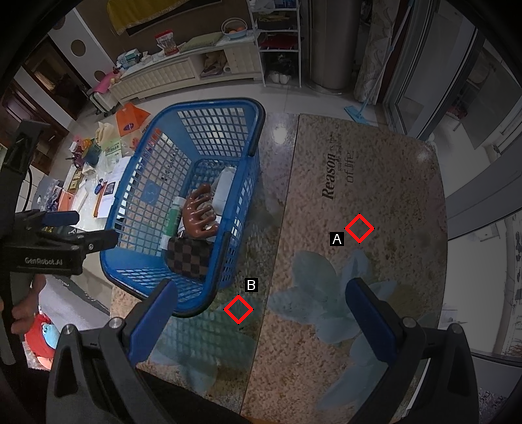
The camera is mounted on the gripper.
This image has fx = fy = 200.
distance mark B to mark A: 22.0 cm
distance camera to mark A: 28.4 cm
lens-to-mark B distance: 27.8 cm
